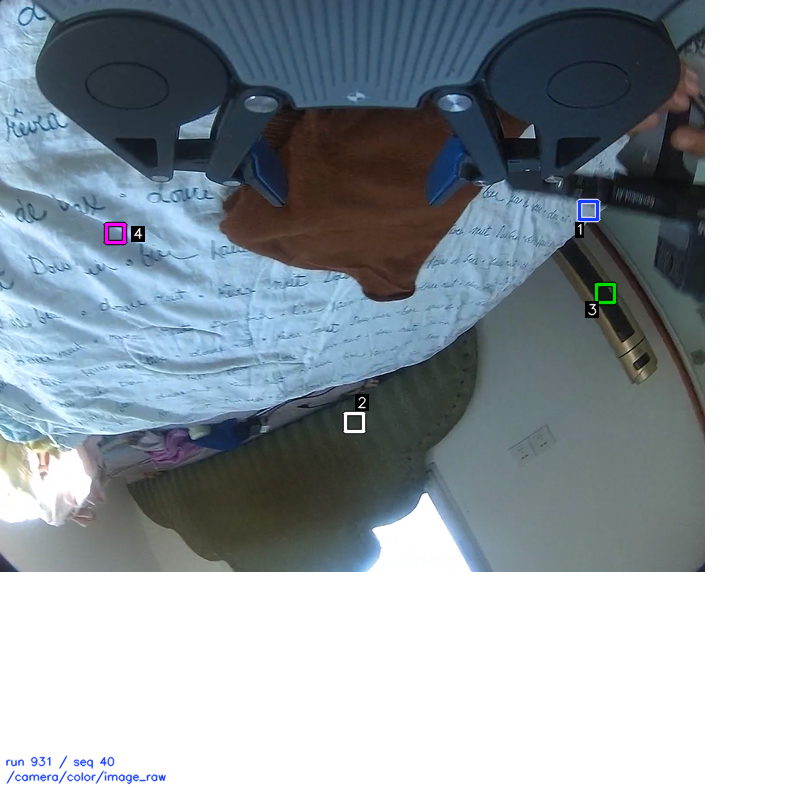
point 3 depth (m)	0.907
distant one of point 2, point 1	point 2
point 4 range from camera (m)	0.189
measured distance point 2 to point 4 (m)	1.183
